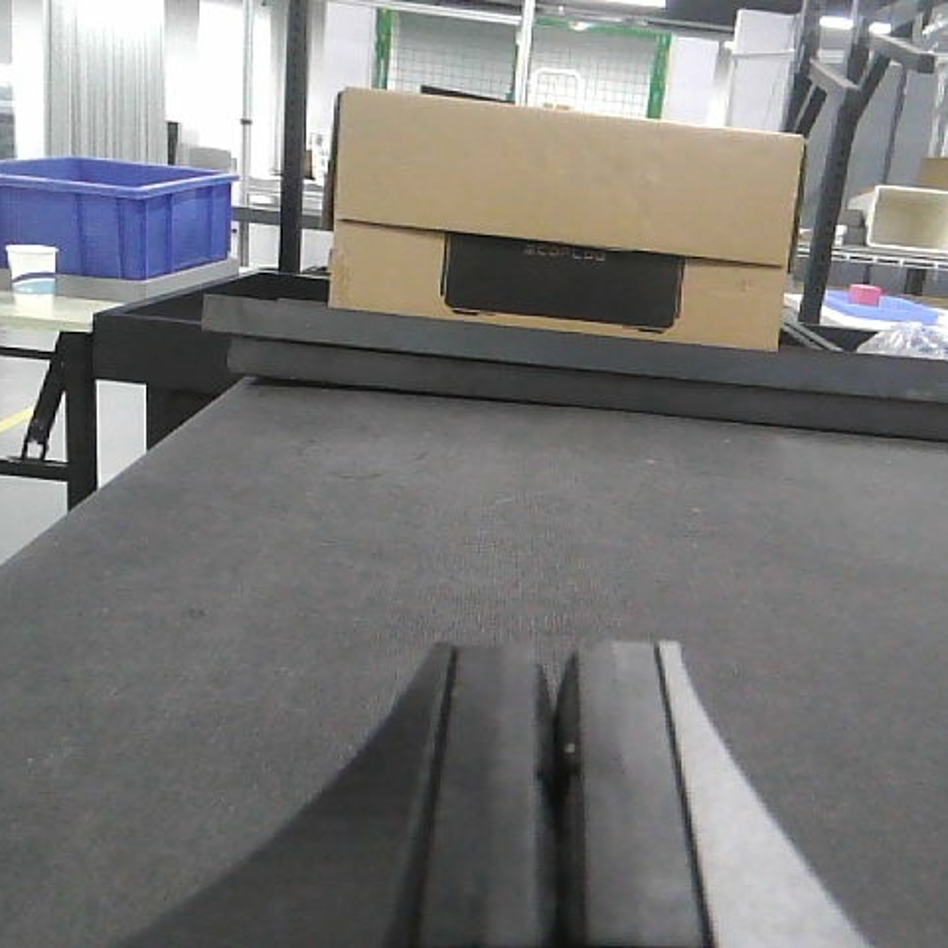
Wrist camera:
(1) Can you estimate how wide the cardboard box actually is (mm)?
Solution: Best guess: 207 mm.
(2) How much length does the cardboard box have (mm)?
Solution: It measures roughly 452 mm.
(3) Tell me the distance between the camera and the cardboard box. [mm]
Solution: 930 mm, roughly.
